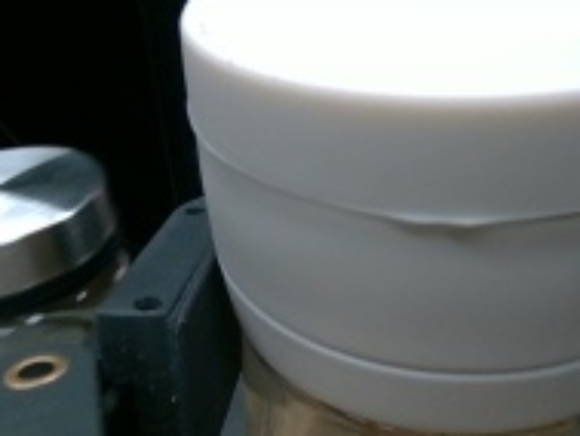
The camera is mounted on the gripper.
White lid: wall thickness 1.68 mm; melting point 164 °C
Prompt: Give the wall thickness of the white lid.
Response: 1.68 mm

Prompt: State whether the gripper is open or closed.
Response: Can't tell from this view

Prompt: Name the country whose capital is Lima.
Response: Peru

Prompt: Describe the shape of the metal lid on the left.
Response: It is a short, round cylinder with a flat top.

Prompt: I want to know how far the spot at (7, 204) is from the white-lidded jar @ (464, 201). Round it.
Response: around 21 cm

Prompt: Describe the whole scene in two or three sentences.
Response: A large white plastic lid on a clear container fills much of the right side, close to the camera. To its left are dark blocky parts with small holes, and behind them is a container with a shiny metal lid. The background is almost black.

